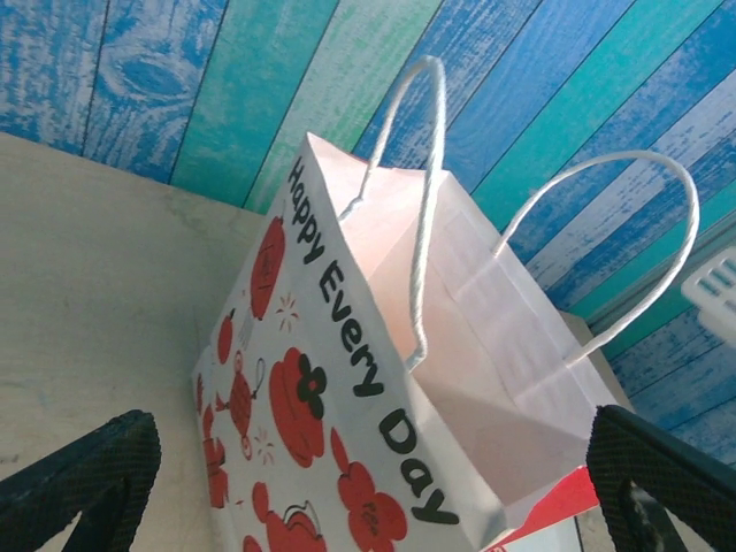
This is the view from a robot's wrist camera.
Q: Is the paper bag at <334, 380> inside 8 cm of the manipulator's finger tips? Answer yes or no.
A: No
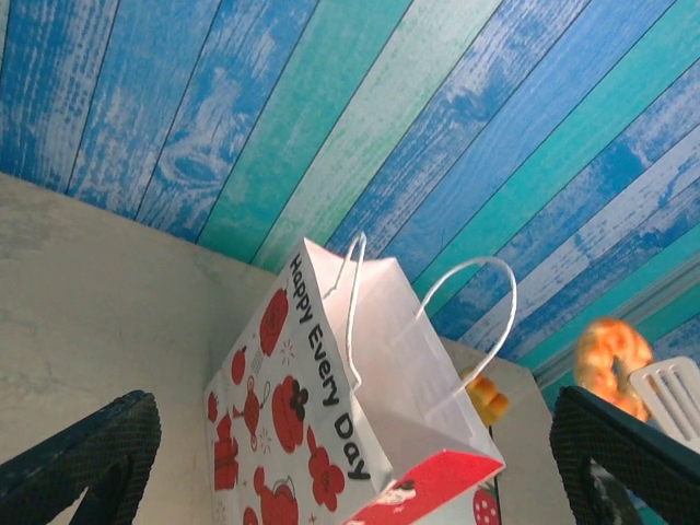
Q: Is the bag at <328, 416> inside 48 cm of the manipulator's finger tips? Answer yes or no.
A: Yes
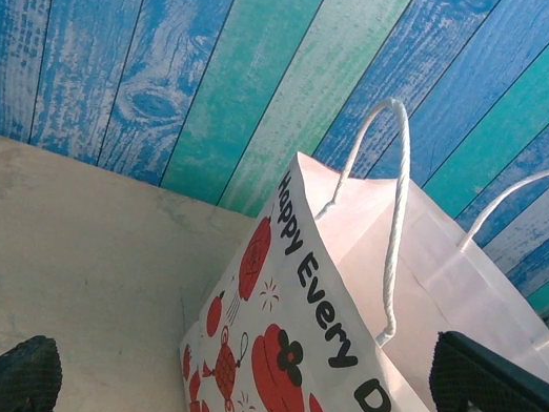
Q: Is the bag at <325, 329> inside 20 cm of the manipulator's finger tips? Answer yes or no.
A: Yes
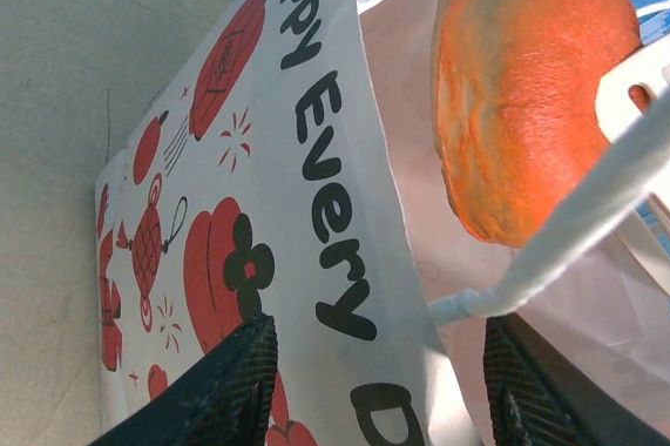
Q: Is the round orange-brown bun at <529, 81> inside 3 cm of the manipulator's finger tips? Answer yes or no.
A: No
